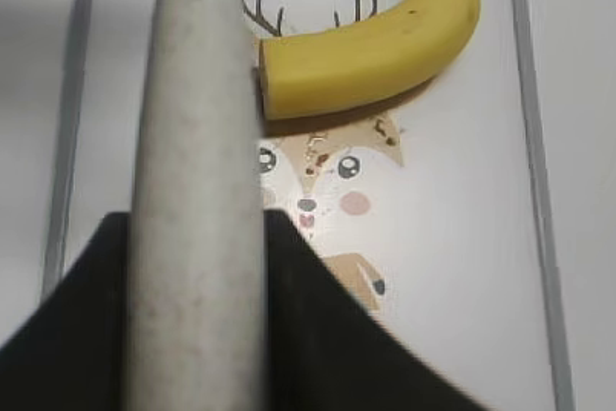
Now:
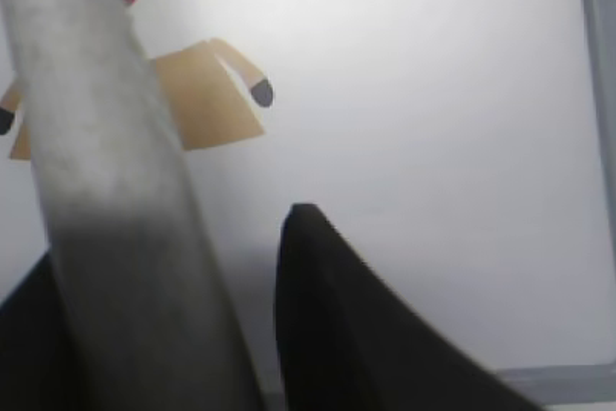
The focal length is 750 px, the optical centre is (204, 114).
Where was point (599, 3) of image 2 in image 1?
[548, 269]
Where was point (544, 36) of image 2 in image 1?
[522, 280]
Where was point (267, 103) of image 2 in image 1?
[381, 292]
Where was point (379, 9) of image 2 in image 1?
[442, 253]
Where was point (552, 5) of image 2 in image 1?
[526, 266]
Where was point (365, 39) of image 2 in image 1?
[434, 266]
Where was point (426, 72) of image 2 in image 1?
[464, 289]
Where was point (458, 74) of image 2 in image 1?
[480, 293]
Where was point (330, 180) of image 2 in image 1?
[412, 339]
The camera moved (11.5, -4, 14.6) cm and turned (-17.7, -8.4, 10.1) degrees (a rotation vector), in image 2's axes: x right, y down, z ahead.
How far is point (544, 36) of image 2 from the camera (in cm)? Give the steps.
Match in image 1: (522, 280)
Lens distortion: small
With the camera's turn undone = (522, 280) rotated by (17.7, 8.4, -10.1) degrees = (663, -23)
Disparity in x = 663 − 544 = 119 px
Pixels from centre = 663 − 204 = 459 px
Depth = (focal length × move right − pixels from centre × move ahead) ÷ disparity = (750 × 11.5 − 459 × 14.6) ÷ 119 = (8625 − 6701.4) ÷ 119 = 1923.6 ÷ 119 = 16.2 cm
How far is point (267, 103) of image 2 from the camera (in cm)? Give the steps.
Match in image 1: (381, 292)
Lens distortion: small
With the camera's turn undone = (381, 292) rotated by (17.7, 8.4, -10.1) degrees = (507, 16)
Disparity in x = 507 − 267 = 240 px
Pixels from centre = 507 − 204 = 303 px
Depth = (focal length × move right − pixels from centre × move ahead) ÷ disparity = (750 × 11.5 − 303 × 14.6) ÷ 240 = (8625 − 4423.8) ÷ 240 = 4201.2 ÷ 240 = 17.5 cm
